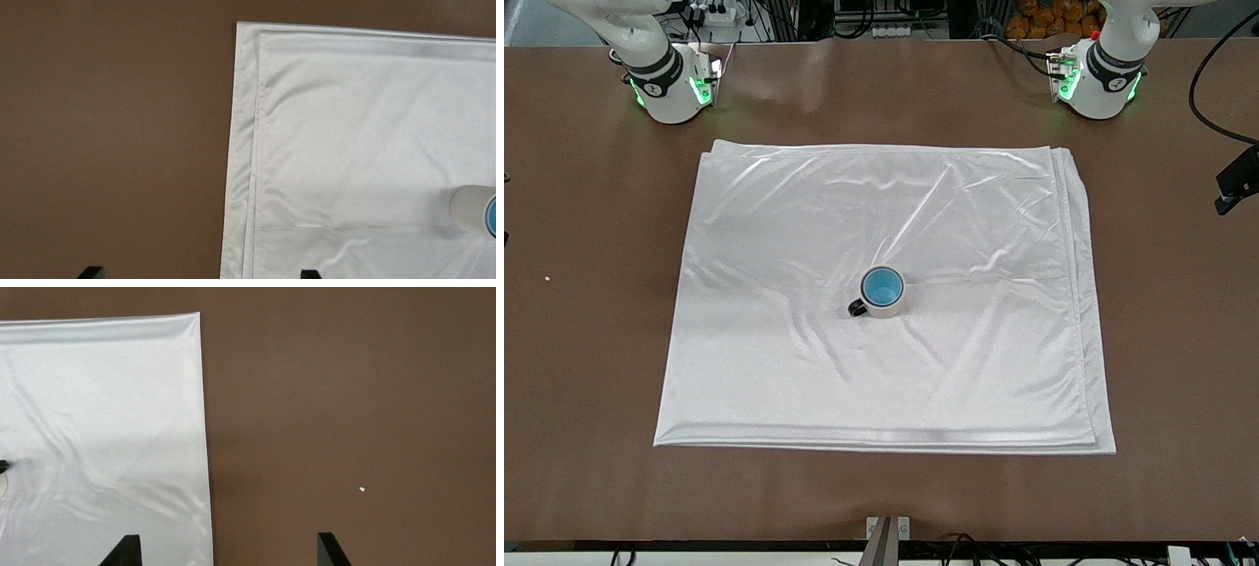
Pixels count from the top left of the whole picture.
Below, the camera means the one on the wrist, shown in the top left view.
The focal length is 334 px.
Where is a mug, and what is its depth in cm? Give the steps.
Position in the image: (471, 209)
Opposite edges: (472, 185), (472, 232)
Apparent span = 232 - 185 = 47 px
Real span ≈ 8.4 cm
Distance = focal length * real span / apparent span = 334 * 8.4 / 47 = 59.7 cm
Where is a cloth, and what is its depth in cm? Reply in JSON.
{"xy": [359, 121], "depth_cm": 60.9}
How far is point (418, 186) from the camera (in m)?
0.61
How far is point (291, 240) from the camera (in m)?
0.61
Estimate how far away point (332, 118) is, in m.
0.61
